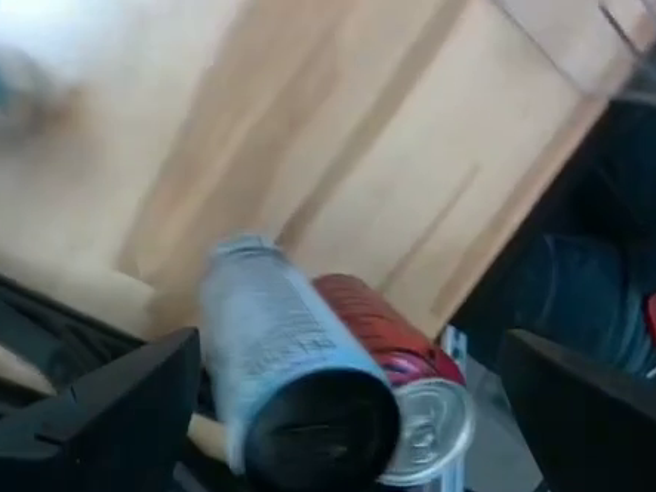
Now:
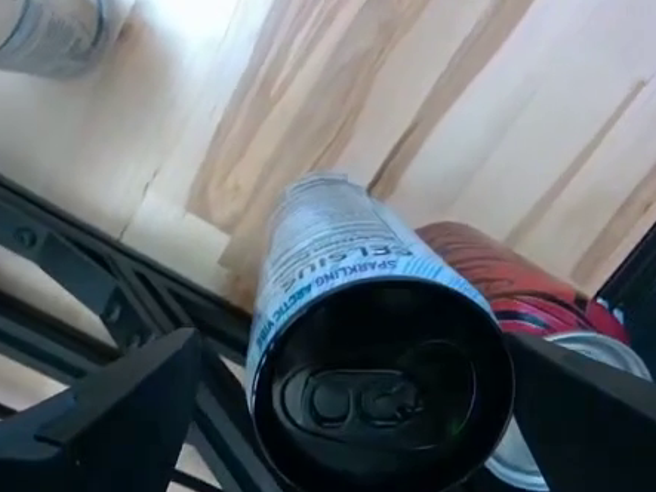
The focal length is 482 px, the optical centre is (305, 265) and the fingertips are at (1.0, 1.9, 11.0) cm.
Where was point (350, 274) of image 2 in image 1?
[301, 367]
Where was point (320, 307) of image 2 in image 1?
[283, 391]
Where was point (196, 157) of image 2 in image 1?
[124, 220]
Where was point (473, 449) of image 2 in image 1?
[371, 472]
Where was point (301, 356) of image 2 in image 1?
[271, 422]
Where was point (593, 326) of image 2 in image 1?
[440, 374]
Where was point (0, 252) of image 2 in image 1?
out of view
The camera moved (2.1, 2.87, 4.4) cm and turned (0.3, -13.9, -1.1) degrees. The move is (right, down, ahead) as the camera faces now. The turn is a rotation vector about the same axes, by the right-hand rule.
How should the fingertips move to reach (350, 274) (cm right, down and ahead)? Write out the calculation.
Same point in image 1: (301, 367)
Lens distortion: small
With the camera's turn undone = (301, 367) rotated by (-0.3, 13.9, 1.1) degrees = (418, 374)
Disparity in y = 374 - 274 = 100 px
Pixels from centre = 374 - 265 = 109 px
Depth = (focal length * move down - pixels from centre * move ahead) / disparity = (482 * 2.87 - 109 * 4.4) / 100 = (1383.34 - 479.6) / 100 = 903.74 / 100 = 9.0 cm
Right of the camera = (x - centre x) * depth / focal length = (350 - 305) * 9.0 / 482 = 0.8 cm
Down from the camera = (y - centre y) * depth / focal length = (274 - 265) * 9.0 / 482 = 0.2 cm
From the fingertips = (right, down, depth) - fingertips = (0.8, 0.2, 9.0) - (1.0, 1.9, 11.0) = (-0.2, -1.7, -2.0) cm
If I closed now, would that point be between the fingertips? no
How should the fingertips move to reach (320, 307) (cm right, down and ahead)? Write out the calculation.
Same point in image 1: (283, 391)
Lens distortion: small
With the camera's turn undone = (283, 391) rotated by (-0.3, 13.9, 1.1) degrees = (399, 397)
Disparity in y = 397 - 307 = 90 px
Pixels from centre = 397 - 265 = 132 px
Depth = (focal length * move down - pixels from centre * move ahead) / disparity = (482 * 2.87 - 132 * 4.4) / 90 = (1383.34 - 580.8) / 90 = 802.54 / 90 = 8.9 cm
Right of the camera = (x - centre x) * depth / focal length = (320 - 305) * 8.9 / 482 = 0.3 cm
Down from the camera = (y - centre y) * depth / focal length = (307 - 265) * 8.9 / 482 = 0.8 cm
From the fingertips = (right, down, depth) - fingertips = (0.3, 0.8, 8.9) - (1.0, 1.9, 11.0) = (-0.7, -1.1, -2.1) cm
If I closed now, would that point be between the fingertips? maybe
